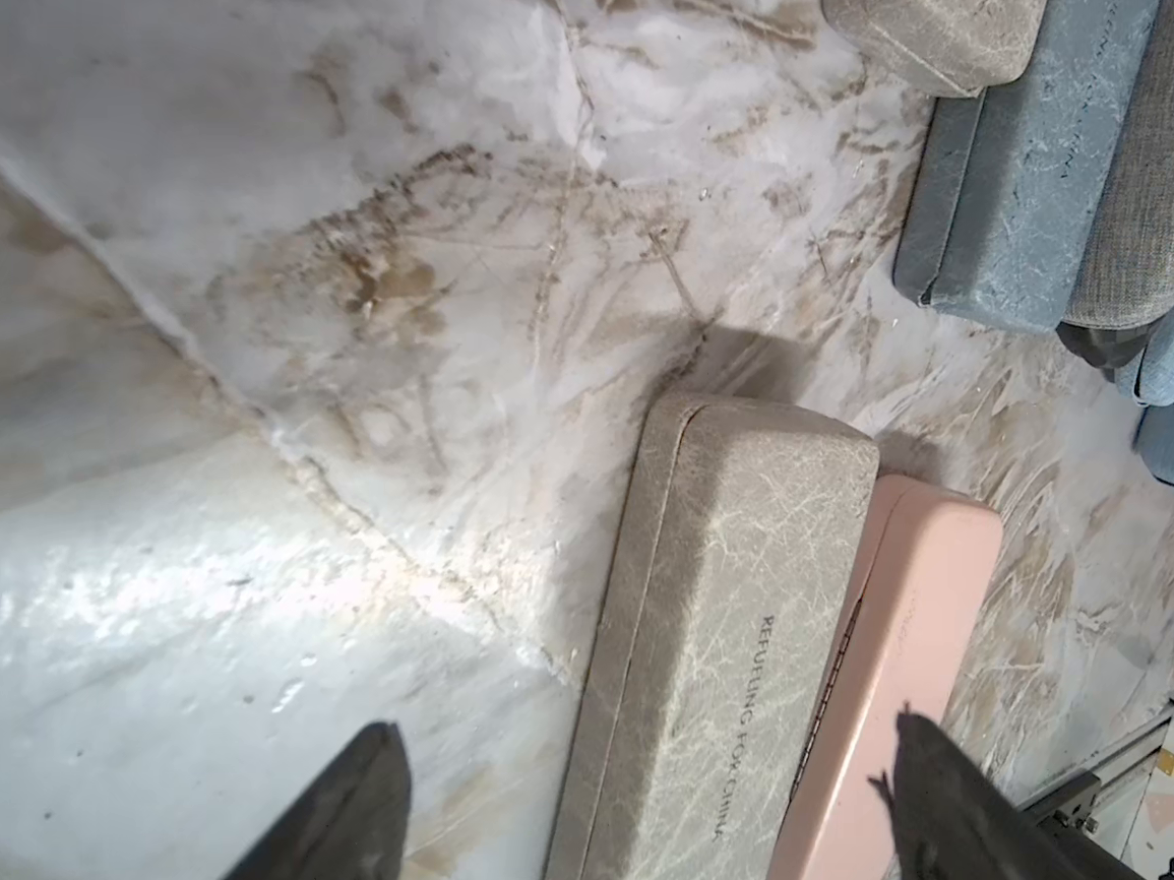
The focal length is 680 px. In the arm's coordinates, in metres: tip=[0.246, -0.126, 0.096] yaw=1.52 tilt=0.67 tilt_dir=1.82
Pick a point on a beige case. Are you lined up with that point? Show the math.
Beige case: at (699, 661)
Where the gripper would land, going straight down: (431, 512)
Error right in the image ≈ 0.052 m
Error up in the image ≈ -0.041 m
Image right, in the arm's axes = (cos(yaw), sin(yaw)) = (cos(1.52), sin(1.52)) = (0.051, 0.999)
Image up, in the arm's axes = (-sin(yaw), cos(yaw)) = (-0.999, 0.051)
Move = error right × image right + error up × image up = 0.052 × (0.051, 0.999) + (-0.041) × (-0.999, 0.051) = (0.044, 0.050) m
Goal = tip + move = (0.246, -0.126) + (0.044, 0.050) = (0.290, -0.076) m
Length of the move = √(0.044² + 0.050²) = 0.067 m
Lined up (within 0.02 m)? 0.067 ≥ 0.02, so no
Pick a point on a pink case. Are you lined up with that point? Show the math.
Pink case: at (888, 681)
Where the gripper would land, going straight down: (431, 512)
Error right in the image ≈ 0.144 m
Error up in the image ≈ -0.095 m
Image right, in the arm's axes = (cos(yaw), sin(yaw)) = (cos(1.52), sin(1.52)) = (0.051, 0.999)
Image up, in the arm's axes = (-sin(yaw), cos(yaw)) = (-0.999, 0.051)
Move = error right × image right + error up × image up = 0.144 × (0.051, 0.999) + (-0.095) × (-0.999, 0.051) = (0.102, 0.139) m
Goal = tip + move = (0.246, -0.126) + (0.102, 0.139) = (0.348, 0.013) m
Length of the move = √(0.102² + 0.139²) = 0.172 m
Lined up (within 0.02 m)? 0.172 ≥ 0.02, so no
